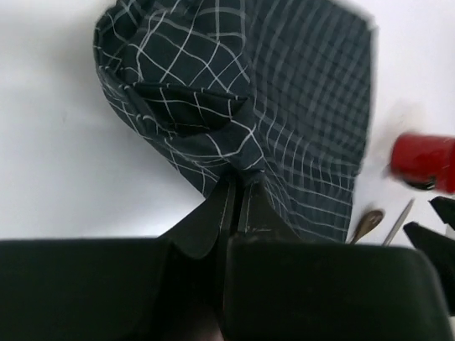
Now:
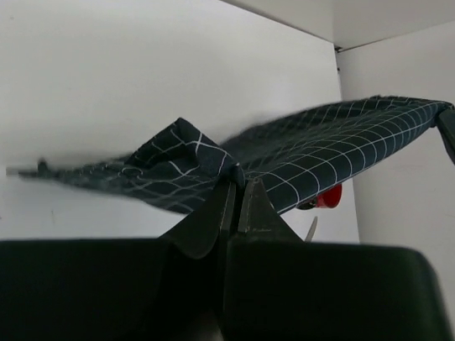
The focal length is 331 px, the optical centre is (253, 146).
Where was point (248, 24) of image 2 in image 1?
out of view
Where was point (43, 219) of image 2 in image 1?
[114, 133]
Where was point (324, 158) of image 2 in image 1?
moved
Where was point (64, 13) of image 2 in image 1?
out of view
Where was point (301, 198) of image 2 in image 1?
moved
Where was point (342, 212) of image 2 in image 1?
hidden
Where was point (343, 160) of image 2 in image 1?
moved
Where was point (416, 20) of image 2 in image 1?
out of view
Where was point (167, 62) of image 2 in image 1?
out of view
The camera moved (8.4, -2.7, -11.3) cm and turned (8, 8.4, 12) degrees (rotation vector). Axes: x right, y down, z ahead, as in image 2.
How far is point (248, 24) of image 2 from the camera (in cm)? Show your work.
Same point in image 1: out of view, so can't triangulate
Depth by eye ≈ 63.3 cm
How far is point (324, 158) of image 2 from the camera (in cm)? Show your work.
Same point in image 1: it moved, so can't triangulate
Depth by eye ≈ 20.2 cm
